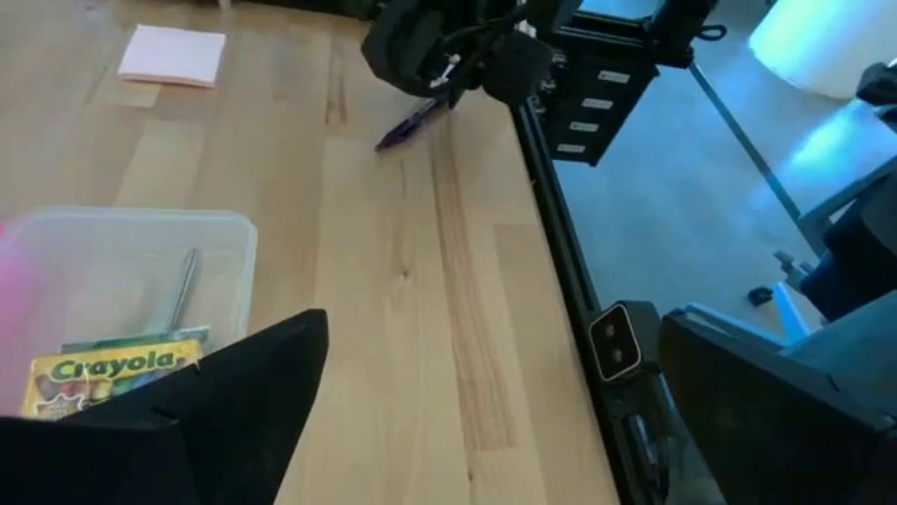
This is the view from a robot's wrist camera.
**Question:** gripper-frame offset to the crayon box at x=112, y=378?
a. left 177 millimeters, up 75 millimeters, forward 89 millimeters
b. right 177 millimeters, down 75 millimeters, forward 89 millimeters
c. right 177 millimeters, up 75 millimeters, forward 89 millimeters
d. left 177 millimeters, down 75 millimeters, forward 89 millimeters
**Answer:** d. left 177 millimeters, down 75 millimeters, forward 89 millimeters

